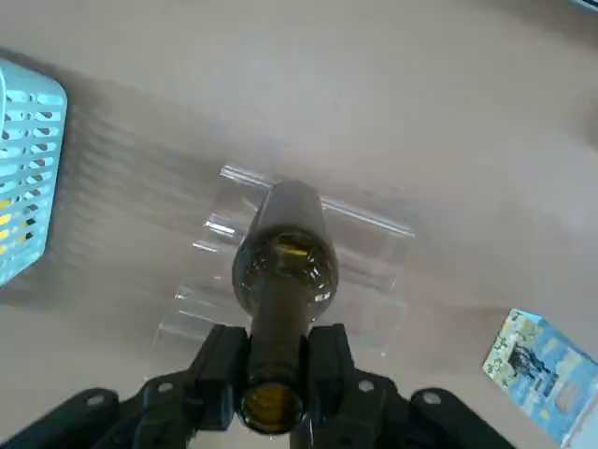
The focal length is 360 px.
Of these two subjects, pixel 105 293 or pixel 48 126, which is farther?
pixel 105 293

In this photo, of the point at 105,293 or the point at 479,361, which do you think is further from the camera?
the point at 479,361

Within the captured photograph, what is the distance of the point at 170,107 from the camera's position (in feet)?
1.545

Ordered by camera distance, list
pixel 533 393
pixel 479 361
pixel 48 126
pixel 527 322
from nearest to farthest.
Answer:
pixel 48 126 → pixel 533 393 → pixel 527 322 → pixel 479 361

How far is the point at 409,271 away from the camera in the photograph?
1.823ft

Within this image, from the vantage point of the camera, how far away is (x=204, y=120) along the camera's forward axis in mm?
478

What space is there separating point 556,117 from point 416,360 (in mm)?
424

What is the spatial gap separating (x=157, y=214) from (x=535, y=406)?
0.600 m

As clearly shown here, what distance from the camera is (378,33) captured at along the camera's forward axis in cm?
46.2

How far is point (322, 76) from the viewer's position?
472 mm

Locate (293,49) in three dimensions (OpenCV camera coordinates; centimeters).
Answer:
(-1.0, -23.0, 46.1)

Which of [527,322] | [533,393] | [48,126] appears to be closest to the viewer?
[48,126]

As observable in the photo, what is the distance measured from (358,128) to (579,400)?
0.454 metres

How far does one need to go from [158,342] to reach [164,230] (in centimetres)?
18.5

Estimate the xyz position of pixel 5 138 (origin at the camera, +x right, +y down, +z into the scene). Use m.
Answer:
(-0.294, -0.089, 0.355)

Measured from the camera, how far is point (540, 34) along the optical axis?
0.473 metres

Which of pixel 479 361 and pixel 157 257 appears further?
pixel 479 361

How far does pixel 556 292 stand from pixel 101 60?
74.8 centimetres

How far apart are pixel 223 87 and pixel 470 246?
0.425 metres

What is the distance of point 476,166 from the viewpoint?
0.517m

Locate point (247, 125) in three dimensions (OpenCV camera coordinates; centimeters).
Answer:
(-7.3, -13.7, 48.3)

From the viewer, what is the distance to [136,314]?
21.57 inches

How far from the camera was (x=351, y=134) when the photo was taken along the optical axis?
49.5 centimetres
